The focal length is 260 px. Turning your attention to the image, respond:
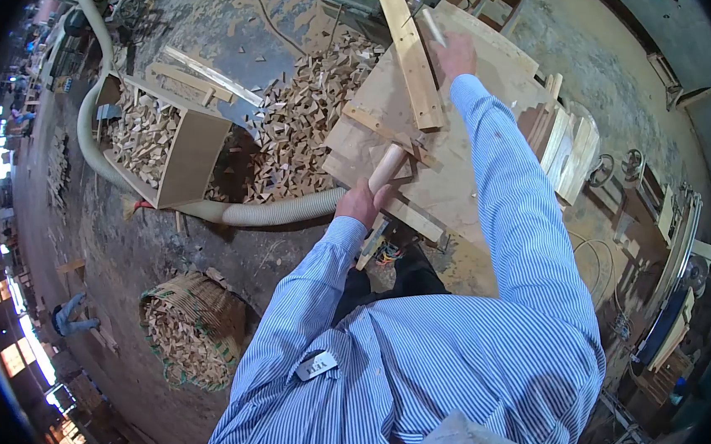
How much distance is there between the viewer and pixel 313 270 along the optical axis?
43.6 cm

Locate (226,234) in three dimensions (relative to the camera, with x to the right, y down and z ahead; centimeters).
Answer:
(-85.4, 8.9, 154.6)

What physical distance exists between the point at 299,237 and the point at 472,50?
4.487ft

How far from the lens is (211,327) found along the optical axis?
1.12 meters

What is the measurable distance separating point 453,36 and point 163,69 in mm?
2305

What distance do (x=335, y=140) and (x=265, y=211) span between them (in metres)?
0.96

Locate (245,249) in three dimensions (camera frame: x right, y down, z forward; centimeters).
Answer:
(-71.3, 18.2, 155.7)

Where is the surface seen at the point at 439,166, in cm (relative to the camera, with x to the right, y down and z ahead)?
(19.3, -12.6, 55.9)

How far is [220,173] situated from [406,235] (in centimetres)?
133.9

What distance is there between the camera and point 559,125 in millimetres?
430

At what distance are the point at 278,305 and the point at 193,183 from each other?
120.1 cm

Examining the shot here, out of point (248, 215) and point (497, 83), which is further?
point (248, 215)

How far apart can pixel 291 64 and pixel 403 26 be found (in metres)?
1.10

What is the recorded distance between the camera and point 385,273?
1486mm

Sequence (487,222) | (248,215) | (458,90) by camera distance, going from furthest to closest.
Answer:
(248,215), (458,90), (487,222)

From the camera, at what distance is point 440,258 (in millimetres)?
1421

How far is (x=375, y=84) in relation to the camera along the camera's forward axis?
1.787ft

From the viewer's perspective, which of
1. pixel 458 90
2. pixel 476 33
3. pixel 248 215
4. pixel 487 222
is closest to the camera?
pixel 487 222

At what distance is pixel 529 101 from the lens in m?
0.50

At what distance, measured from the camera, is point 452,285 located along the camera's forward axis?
149.1 centimetres

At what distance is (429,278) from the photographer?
0.81 m

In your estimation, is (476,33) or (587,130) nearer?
(587,130)
